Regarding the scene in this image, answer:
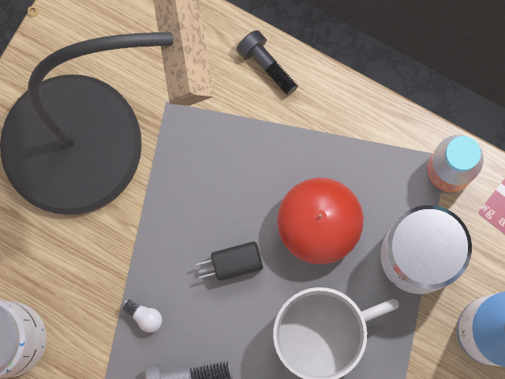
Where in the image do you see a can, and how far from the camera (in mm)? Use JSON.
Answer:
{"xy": [426, 249], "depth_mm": 970}

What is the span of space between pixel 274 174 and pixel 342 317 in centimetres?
15.4

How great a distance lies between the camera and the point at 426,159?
42.95 inches

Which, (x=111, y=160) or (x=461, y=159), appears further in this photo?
(x=111, y=160)

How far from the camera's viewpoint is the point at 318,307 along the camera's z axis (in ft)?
3.522

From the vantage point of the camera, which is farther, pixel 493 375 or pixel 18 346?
pixel 493 375

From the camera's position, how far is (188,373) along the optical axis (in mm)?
1049

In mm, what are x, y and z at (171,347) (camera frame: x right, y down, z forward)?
(-79, 153, 1081)

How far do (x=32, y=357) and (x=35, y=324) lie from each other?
0.031 m

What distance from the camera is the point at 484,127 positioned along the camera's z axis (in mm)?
2027

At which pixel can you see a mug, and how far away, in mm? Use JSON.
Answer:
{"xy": [323, 332], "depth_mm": 1070}

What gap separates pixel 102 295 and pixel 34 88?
29.7 centimetres

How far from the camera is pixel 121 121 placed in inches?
43.17

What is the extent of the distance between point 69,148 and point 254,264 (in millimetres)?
217

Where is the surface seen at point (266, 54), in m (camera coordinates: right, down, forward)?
(0.014, -0.133, 1.093)

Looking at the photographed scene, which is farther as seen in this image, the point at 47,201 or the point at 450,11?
the point at 450,11

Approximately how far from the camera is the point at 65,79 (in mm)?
1106

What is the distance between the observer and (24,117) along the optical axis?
110.3 centimetres

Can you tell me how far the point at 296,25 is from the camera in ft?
6.800
